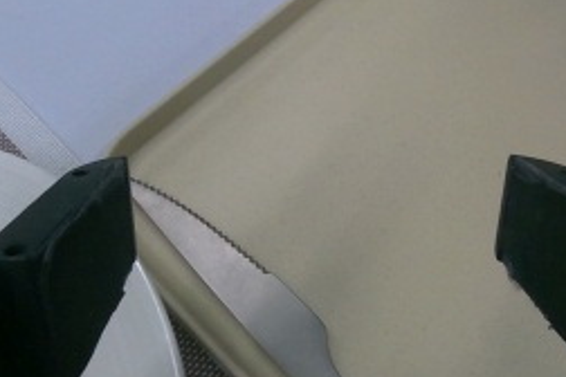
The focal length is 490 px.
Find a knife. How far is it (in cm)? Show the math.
Position in the image: (266, 308)
Edges: (233, 313), (273, 276)
Apparent span = √((273 − 233)² + (313 − 276)²) = 54 px
Actual span ≈ 1.9 cm
Depth = focal length × actual span ÷ apparent span = 490 × 1.9 ÷ 54 = 17.2 cm
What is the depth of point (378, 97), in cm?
22.0
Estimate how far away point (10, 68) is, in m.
0.23
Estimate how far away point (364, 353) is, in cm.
17.0
